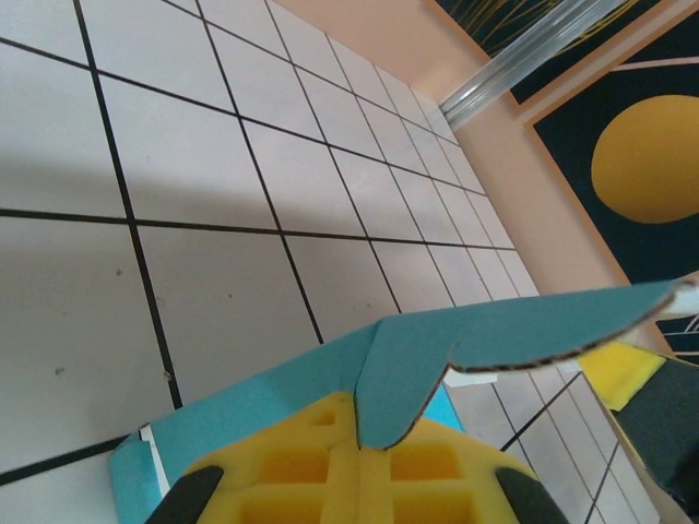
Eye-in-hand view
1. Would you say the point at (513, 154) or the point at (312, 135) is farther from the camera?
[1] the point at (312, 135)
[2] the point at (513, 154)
[2] the point at (513, 154)
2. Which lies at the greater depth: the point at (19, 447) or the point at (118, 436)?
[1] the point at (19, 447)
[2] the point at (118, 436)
[2] the point at (118, 436)
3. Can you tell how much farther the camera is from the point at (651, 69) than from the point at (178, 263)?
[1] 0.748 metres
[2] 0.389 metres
[2] 0.389 metres
